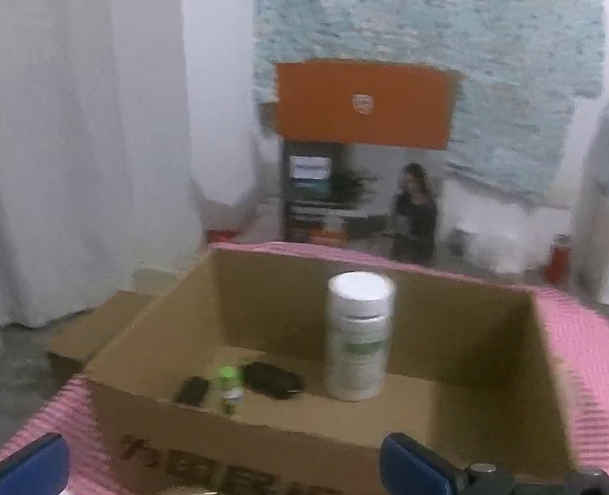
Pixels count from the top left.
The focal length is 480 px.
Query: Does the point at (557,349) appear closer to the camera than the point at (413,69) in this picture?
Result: yes
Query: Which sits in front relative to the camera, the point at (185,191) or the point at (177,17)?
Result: the point at (177,17)
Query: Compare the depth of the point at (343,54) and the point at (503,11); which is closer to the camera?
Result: the point at (503,11)
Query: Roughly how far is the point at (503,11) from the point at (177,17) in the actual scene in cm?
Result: 111 cm
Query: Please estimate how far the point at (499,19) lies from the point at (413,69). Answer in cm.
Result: 74 cm
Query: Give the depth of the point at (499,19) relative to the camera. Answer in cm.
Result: 154 cm
